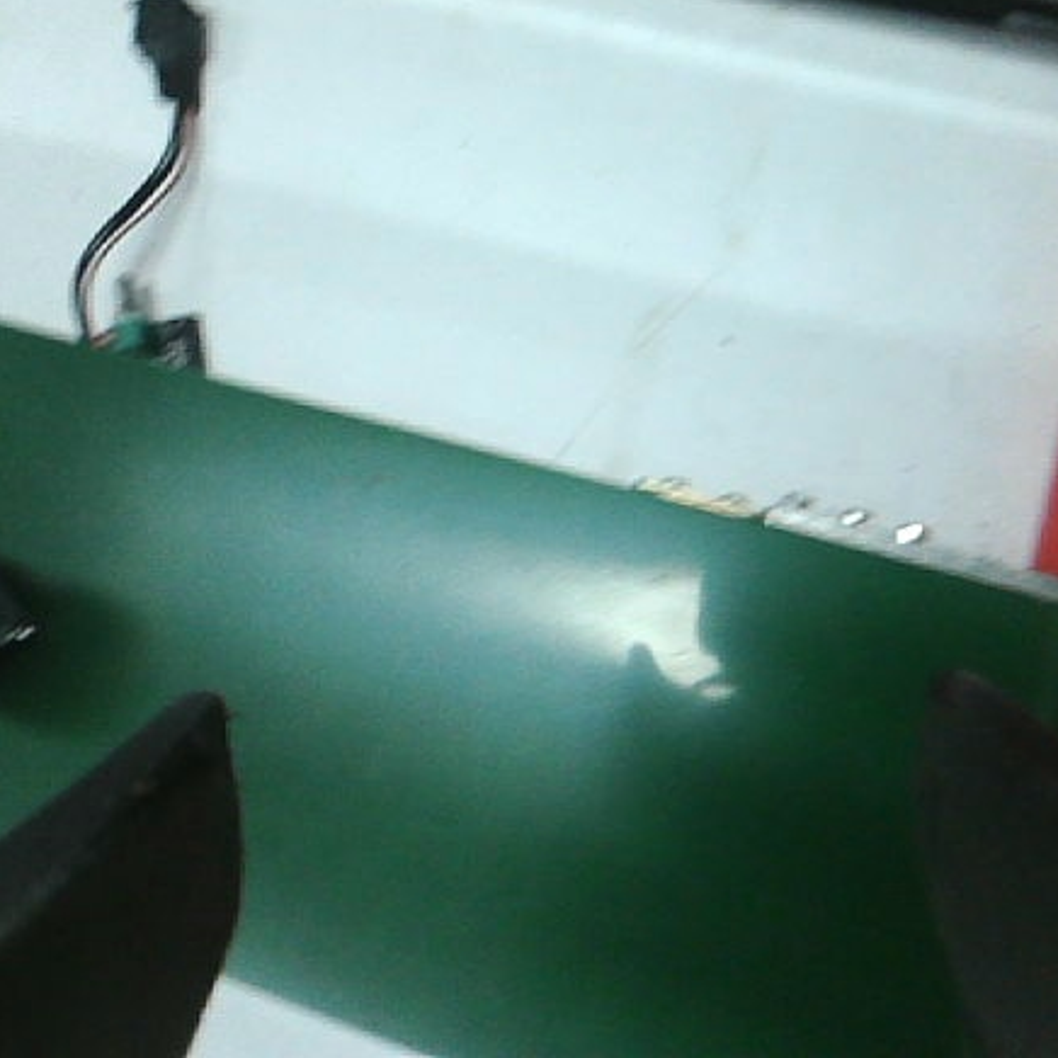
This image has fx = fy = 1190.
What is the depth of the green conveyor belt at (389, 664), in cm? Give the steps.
Physical size ~ 13.9 cm
Edge pixels: (302, 1001), (447, 445)
Apparent size = sqrt((447 - 302)**2 + (1001 - 445)**2) = 575 px
Distance from the camera = focal length * physical size / apparent size = 1190 * 13.9 / 575 = 28.8 cm
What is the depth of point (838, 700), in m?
0.280
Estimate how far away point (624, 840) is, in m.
0.283
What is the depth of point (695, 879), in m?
0.279
